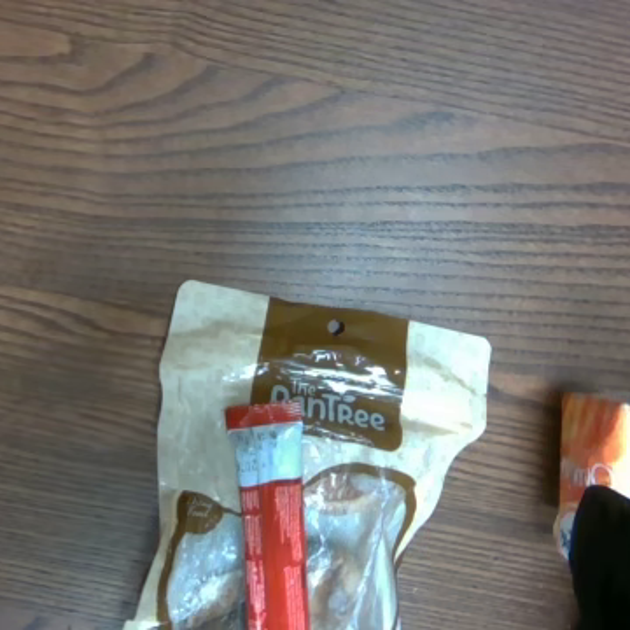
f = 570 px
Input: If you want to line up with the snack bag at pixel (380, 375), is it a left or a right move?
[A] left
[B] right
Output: B
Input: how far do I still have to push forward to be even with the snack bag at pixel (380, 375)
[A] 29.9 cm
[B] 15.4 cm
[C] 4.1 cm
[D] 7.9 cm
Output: B
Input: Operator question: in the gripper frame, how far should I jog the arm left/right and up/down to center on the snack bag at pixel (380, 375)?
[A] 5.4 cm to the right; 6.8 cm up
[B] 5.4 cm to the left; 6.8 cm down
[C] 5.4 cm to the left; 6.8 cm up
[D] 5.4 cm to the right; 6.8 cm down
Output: D
